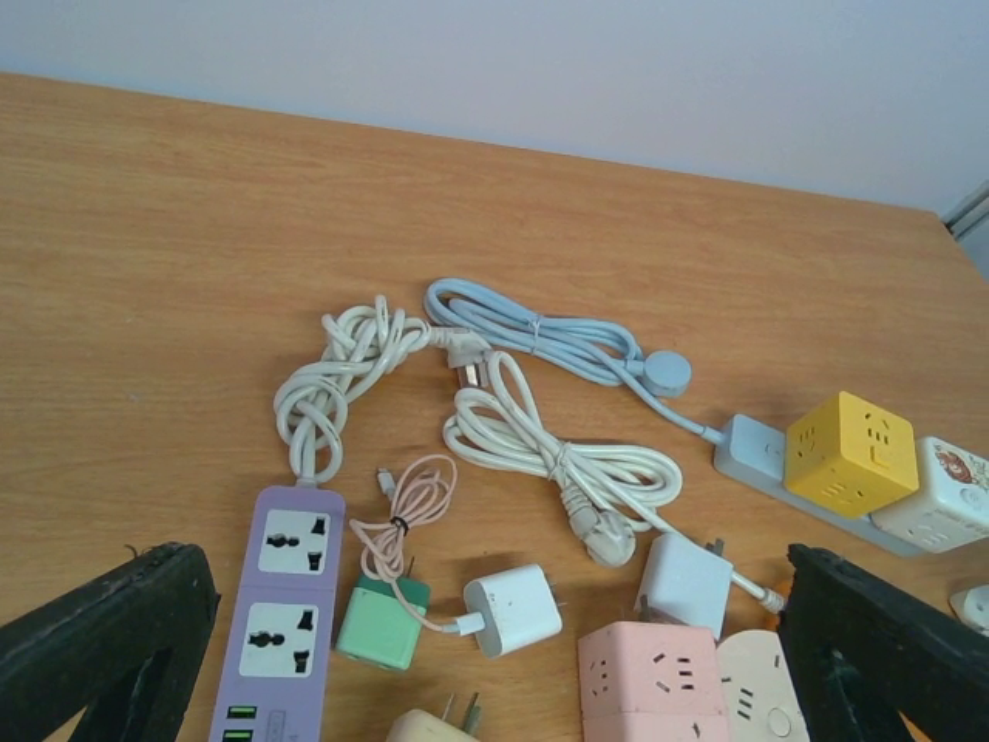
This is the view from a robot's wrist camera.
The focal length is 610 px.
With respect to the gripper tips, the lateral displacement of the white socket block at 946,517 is 30.2cm to the right.
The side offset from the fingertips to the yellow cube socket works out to 23.4cm to the right.
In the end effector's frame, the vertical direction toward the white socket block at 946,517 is down.
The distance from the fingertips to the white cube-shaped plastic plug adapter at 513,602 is 26.2cm.
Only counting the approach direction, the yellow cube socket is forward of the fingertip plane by 26.6cm.
